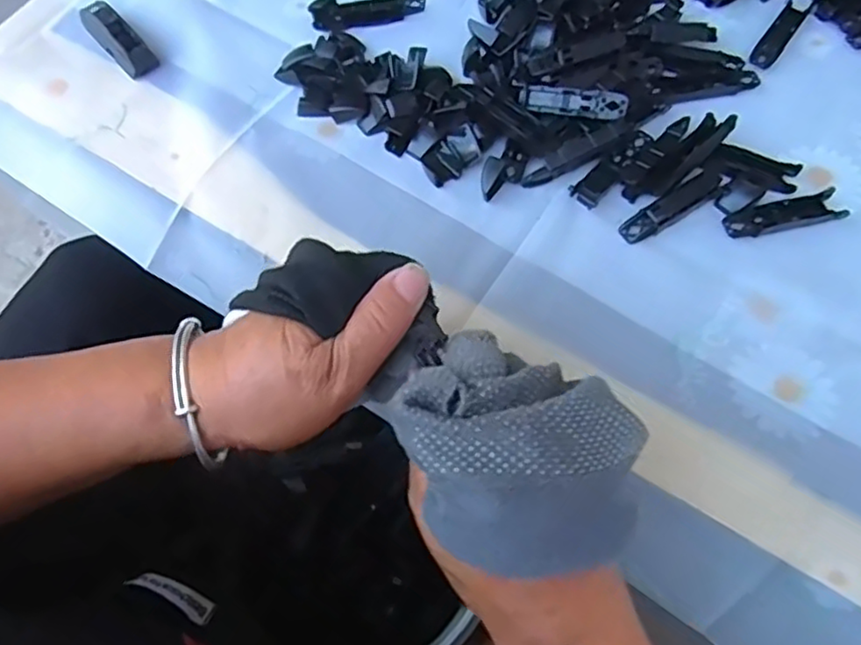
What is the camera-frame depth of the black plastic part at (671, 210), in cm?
37.6
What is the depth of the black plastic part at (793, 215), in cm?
37.0
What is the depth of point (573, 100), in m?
0.386
